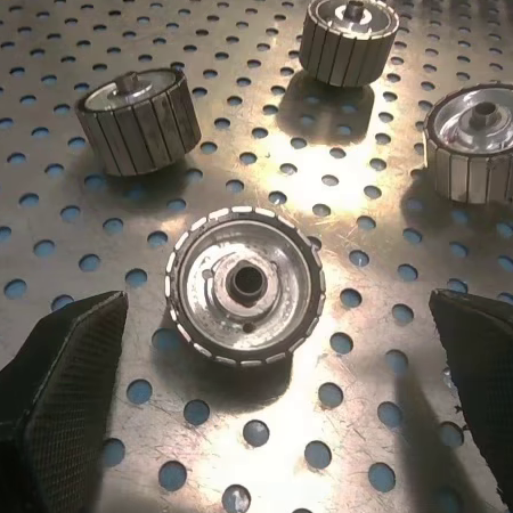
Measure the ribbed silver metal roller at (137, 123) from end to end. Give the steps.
Actual span ≈ 3.4 cm
Edges: (91, 144), (190, 100)
Span in the image = √((190 − 91)² + (144 − 100)²) = 108 px
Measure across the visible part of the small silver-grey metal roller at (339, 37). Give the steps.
Actual span ≈ 3.5 cm
Edges: (304, 25), (387, 53)
Span in the image = √((387 − 304)² + (53 − 25)²) = 88 px
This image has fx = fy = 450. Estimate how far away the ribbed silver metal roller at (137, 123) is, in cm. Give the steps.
Distance from the camera = focal length × actual span / span in the image = 450 × 3.4 / 108 = 14.2 cm
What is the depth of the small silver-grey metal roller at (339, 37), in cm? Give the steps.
Distance from the camera = focal length × actual span / span in the image = 450 × 3.5 / 88 = 17.9 cm
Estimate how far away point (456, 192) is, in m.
0.151
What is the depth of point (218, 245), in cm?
10.7
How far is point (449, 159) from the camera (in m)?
0.144
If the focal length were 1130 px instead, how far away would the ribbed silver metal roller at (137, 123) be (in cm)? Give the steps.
Distance from the camera = focal length × actual span / span in the image = 1130 × 3.4 / 108 = 35.6 cm
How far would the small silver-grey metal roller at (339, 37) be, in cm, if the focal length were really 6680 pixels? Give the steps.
Distance from the camera = focal length × actual span / span in the image = 6680 × 3.5 / 88 = 265.7 cm
